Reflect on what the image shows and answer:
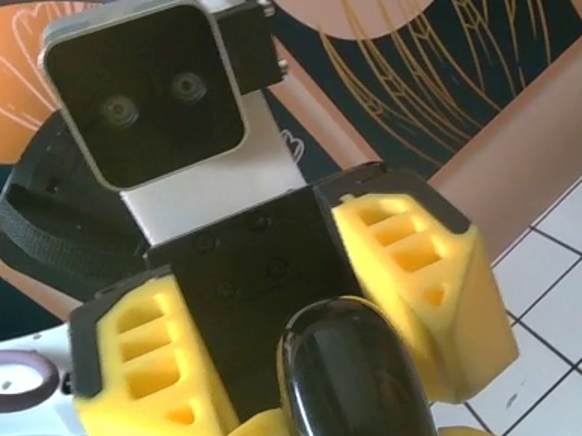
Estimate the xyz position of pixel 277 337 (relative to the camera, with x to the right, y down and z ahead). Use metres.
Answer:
(-0.004, 0.036, 0.179)

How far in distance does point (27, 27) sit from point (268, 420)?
2.047ft

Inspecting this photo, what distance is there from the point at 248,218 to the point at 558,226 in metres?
0.593

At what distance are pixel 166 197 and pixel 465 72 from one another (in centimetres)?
61.2

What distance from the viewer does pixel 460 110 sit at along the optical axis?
0.720 m

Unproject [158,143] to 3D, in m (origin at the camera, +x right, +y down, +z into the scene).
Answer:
(-0.035, -0.020, 0.164)

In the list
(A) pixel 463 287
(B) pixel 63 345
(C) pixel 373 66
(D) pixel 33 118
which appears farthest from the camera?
(C) pixel 373 66

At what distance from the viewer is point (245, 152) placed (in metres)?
0.177

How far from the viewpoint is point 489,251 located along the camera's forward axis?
732 millimetres

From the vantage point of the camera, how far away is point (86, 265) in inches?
9.67

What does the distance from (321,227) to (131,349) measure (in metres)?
0.066

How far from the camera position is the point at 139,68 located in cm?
15.5

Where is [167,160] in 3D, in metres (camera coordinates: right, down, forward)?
(-0.033, -0.016, 0.167)

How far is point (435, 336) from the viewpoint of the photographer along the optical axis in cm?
11.0

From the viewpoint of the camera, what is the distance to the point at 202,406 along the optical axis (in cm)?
11.0

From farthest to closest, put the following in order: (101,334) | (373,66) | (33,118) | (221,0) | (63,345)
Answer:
(373,66) → (33,118) → (63,345) → (221,0) → (101,334)

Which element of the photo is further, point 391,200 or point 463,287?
point 391,200

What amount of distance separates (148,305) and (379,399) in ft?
0.277

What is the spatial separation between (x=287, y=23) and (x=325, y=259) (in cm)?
53.1

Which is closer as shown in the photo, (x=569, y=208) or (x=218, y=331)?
(x=218, y=331)

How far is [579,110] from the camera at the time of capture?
29.36 inches

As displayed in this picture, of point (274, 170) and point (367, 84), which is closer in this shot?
point (274, 170)

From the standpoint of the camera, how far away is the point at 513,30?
70.4 centimetres
